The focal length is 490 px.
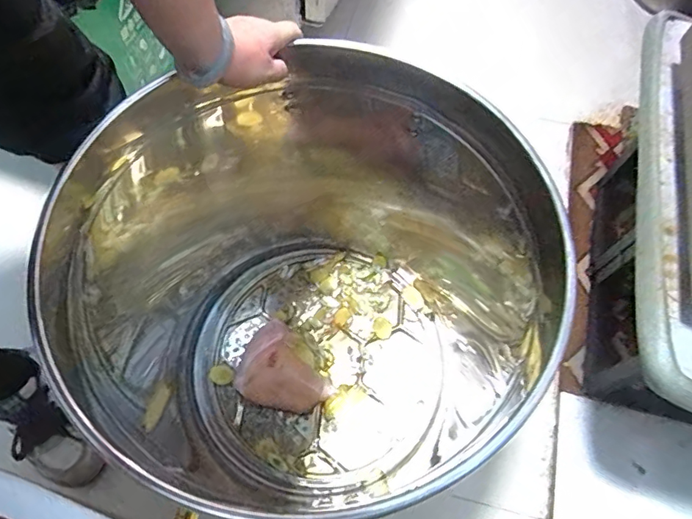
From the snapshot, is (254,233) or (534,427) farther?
(254,233)

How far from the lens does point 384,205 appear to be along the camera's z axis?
102.4 cm

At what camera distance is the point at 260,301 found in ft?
2.898

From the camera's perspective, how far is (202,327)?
0.864 m

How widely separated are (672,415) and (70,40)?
99.9cm

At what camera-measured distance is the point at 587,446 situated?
80.5cm

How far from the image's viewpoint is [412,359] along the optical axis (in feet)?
2.799

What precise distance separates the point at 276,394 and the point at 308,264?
25.0 centimetres

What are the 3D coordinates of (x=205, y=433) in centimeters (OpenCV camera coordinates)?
(-22.8, 28.2, 79.0)

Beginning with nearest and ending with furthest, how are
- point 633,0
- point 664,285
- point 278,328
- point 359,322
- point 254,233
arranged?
1. point 664,285
2. point 278,328
3. point 359,322
4. point 254,233
5. point 633,0

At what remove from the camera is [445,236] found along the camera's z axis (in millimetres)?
967

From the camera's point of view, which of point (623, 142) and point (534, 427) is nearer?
point (534, 427)

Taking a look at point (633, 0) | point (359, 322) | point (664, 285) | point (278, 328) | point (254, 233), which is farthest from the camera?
point (633, 0)

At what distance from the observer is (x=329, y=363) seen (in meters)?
0.839

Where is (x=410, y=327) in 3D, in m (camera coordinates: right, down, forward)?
(0.115, 0.121, 0.875)

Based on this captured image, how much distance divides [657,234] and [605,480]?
0.441m

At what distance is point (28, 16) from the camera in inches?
18.27

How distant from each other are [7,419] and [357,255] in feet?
1.956

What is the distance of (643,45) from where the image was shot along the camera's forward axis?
0.844 m

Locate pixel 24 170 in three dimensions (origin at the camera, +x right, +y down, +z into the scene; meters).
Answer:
(-0.657, -0.182, 0.999)

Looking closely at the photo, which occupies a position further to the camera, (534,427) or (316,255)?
(316,255)

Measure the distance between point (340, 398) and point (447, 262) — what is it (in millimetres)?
335

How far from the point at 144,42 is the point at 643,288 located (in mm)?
881
